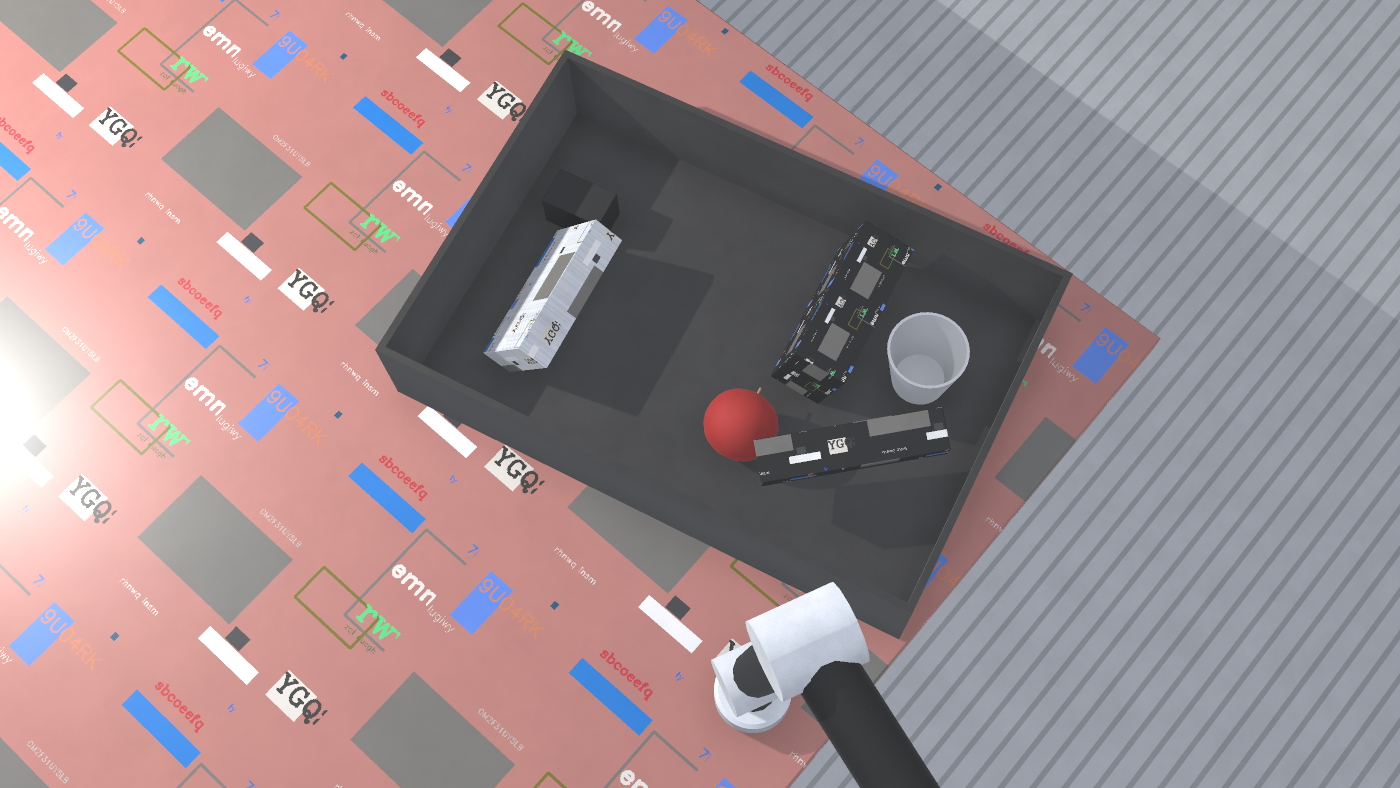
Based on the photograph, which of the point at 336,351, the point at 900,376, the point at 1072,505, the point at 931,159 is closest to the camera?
the point at 900,376

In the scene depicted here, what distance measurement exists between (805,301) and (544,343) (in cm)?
30.3

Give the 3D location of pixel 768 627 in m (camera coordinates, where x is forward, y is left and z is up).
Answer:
(1.021, -0.045, -0.154)

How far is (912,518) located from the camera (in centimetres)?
162.9

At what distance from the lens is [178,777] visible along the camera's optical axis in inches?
60.90

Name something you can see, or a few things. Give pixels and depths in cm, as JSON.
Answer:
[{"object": "cup", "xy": [926, 356], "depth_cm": 168.9}]

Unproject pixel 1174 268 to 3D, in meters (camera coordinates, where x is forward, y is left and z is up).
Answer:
(2.425, -0.743, 0.197)

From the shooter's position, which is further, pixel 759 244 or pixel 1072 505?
pixel 1072 505

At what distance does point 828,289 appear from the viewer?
5.281 ft

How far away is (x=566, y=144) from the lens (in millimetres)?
1793

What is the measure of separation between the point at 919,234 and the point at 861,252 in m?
0.084

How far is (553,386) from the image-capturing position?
5.534 ft

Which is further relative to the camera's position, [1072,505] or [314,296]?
[1072,505]

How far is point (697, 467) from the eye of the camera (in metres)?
1.652

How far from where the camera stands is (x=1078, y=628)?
2226mm

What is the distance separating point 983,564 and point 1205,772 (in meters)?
0.415

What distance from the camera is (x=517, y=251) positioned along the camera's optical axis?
68.70 inches

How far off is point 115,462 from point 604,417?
528 millimetres
